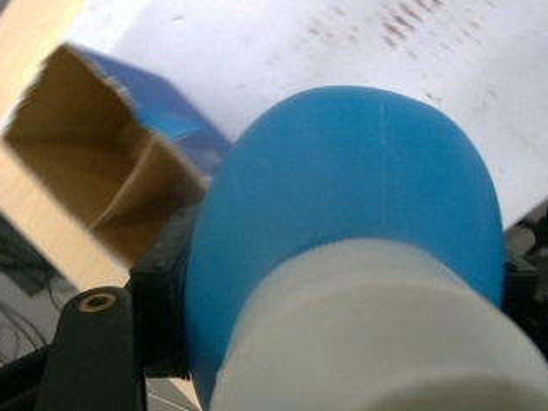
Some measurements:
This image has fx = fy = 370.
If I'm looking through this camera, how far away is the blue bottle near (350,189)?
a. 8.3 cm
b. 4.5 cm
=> a
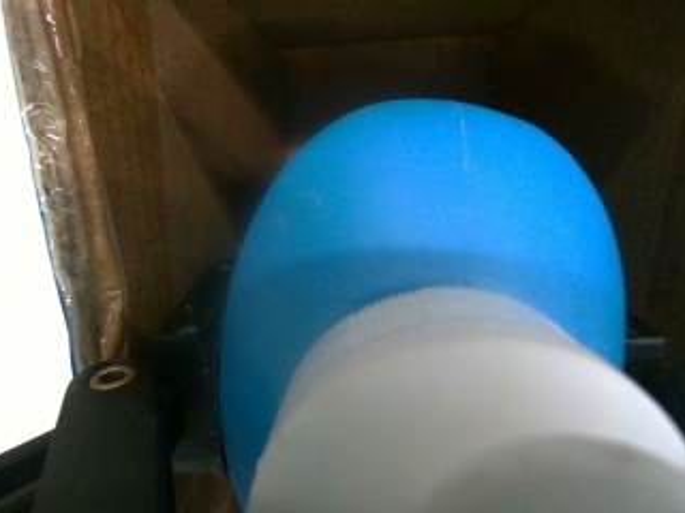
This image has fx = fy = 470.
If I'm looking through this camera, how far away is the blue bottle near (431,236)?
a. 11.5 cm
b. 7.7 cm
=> b
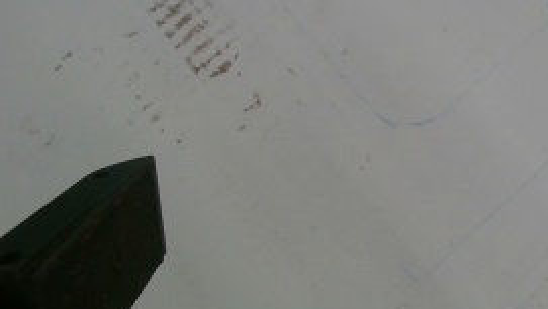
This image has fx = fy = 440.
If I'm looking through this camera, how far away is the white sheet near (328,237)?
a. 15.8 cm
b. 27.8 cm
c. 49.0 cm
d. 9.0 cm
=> b
